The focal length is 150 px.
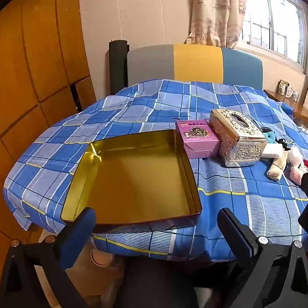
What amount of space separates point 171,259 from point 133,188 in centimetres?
18.6

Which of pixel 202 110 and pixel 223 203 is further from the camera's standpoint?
pixel 202 110

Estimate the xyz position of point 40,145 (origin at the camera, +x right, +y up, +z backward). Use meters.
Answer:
(-0.610, 0.062, -0.608)

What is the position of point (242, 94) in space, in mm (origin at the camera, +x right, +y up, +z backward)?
(569, 401, -765)

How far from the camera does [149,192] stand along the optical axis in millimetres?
331

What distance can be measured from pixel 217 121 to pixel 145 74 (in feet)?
2.965

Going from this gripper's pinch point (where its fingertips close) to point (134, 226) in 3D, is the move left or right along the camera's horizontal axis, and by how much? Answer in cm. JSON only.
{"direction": "left", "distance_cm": 3.6}

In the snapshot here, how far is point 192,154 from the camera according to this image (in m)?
0.391

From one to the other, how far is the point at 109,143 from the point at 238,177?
0.398 m

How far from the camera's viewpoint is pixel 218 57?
2.866ft

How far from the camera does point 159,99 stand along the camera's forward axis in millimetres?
753

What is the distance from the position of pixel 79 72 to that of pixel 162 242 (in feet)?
4.993

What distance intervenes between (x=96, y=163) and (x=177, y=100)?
54.2 cm

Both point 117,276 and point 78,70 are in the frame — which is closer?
point 117,276

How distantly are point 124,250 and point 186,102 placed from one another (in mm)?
724

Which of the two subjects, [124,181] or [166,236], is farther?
[124,181]

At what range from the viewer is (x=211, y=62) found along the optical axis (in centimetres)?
90.3

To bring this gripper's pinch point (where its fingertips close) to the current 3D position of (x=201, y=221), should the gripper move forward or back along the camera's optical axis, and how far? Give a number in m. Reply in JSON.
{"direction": "forward", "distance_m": 0.134}

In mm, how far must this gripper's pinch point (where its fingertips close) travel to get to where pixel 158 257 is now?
195

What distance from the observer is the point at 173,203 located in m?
0.301

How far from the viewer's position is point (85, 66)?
1.217 metres

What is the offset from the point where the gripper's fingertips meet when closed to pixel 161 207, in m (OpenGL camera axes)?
(0.015, -0.068, -0.170)

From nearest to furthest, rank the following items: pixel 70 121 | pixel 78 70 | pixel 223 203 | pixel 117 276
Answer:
pixel 223 203 → pixel 117 276 → pixel 70 121 → pixel 78 70

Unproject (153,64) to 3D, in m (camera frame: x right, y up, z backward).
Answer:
(-0.011, 0.717, -1.006)

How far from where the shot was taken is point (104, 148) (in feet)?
1.523

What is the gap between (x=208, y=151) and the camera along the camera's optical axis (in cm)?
38.8

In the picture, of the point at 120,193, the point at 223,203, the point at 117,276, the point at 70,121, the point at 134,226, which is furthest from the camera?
the point at 70,121
